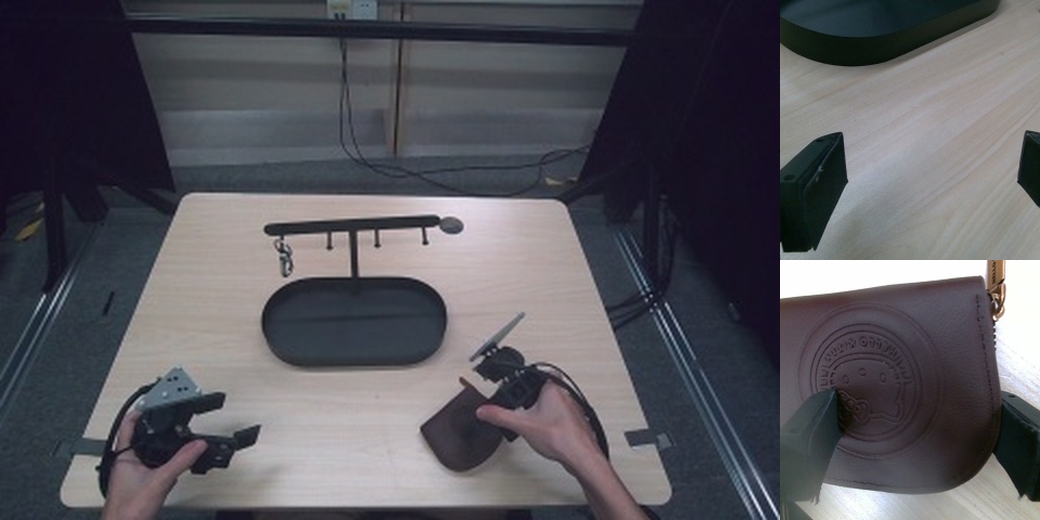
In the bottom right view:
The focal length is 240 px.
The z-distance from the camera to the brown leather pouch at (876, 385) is 9.4 cm.
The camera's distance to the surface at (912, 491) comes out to 10.1 cm.
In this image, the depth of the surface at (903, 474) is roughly 10.0 cm.
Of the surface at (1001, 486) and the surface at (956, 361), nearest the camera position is the surface at (956, 361).
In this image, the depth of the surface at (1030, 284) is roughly 10.2 cm.
